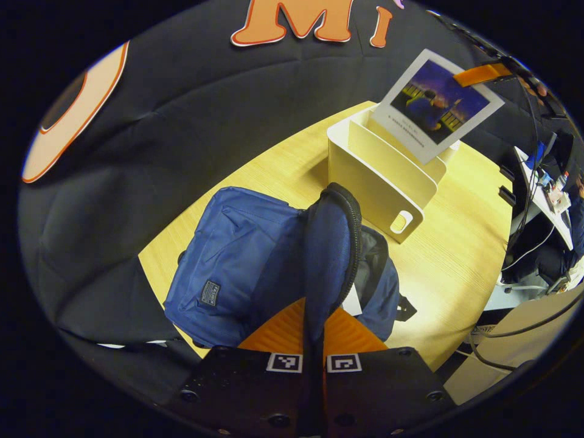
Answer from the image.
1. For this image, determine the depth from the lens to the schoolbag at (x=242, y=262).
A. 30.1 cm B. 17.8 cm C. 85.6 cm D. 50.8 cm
A
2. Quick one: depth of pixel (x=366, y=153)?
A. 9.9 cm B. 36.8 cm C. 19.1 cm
B
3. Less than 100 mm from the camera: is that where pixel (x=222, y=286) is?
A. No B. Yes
A
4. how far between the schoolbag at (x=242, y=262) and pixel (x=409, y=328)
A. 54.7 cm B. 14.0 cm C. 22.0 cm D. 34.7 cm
D
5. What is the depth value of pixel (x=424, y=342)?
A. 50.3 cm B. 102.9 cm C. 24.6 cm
C
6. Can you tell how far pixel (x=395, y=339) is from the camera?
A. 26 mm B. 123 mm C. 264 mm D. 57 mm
C
